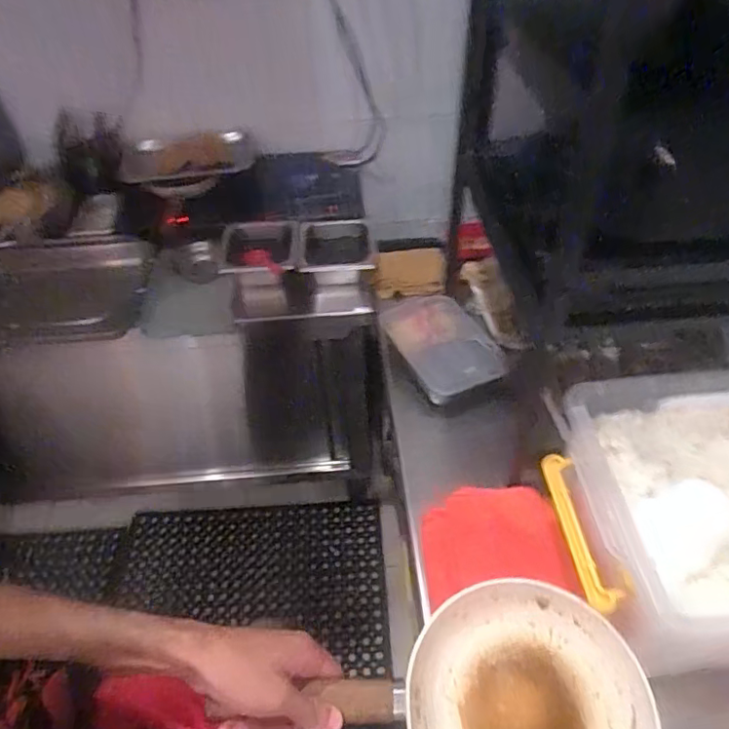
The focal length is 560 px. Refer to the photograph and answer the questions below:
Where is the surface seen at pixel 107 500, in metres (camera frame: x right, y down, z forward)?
(-0.745, 0.395, 1.616)

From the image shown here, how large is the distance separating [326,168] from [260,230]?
11.59 inches

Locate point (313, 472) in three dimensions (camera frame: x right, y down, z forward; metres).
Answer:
(-0.147, 0.309, 1.597)

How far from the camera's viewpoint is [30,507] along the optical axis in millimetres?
1593

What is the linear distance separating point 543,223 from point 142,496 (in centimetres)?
131.3

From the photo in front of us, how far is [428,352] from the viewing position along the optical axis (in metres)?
0.985

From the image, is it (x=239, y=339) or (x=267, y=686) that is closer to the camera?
(x=267, y=686)

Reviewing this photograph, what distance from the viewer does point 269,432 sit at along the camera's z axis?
5.096 ft

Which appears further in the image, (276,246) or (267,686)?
(276,246)

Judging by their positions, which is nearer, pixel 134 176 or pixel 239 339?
pixel 239 339

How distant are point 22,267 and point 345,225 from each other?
698mm

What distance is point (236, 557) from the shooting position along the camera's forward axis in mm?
1651

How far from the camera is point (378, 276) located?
3.757 feet

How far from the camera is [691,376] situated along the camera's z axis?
667 millimetres

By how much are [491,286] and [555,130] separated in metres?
0.280

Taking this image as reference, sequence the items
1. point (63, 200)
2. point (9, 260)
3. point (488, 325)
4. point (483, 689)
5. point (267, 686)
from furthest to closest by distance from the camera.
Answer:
point (63, 200) → point (9, 260) → point (488, 325) → point (483, 689) → point (267, 686)

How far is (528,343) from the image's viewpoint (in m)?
1.005

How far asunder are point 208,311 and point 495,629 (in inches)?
33.99

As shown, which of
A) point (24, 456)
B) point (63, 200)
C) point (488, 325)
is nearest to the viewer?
point (488, 325)

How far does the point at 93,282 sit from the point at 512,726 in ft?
3.607

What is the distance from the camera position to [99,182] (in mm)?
1394

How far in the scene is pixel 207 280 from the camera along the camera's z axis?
3.881 ft

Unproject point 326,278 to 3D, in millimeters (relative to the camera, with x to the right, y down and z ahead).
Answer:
(-79, -178, 1148)
